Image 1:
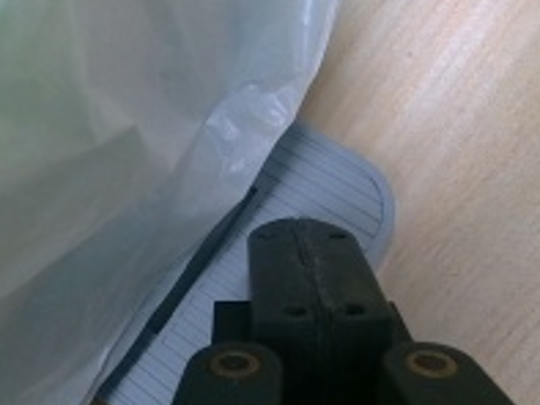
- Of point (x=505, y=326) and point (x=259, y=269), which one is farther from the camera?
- Point (x=505, y=326).
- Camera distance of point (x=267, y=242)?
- Approximately 3.8 inches.
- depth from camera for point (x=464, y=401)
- Approximately 2.4 inches.
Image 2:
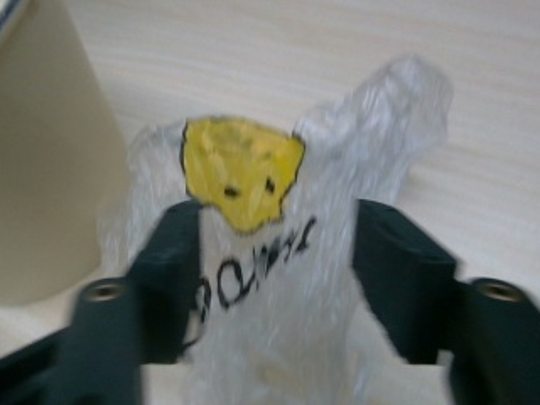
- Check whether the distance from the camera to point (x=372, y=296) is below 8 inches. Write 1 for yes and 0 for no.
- 1
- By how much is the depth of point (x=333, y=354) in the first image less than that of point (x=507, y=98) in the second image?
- 7.4 inches.
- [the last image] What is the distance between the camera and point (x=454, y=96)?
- Approximately 10.4 inches.
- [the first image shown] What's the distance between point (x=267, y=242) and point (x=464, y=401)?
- Approximately 1.7 inches.
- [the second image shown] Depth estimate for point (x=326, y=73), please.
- Approximately 11.2 inches.
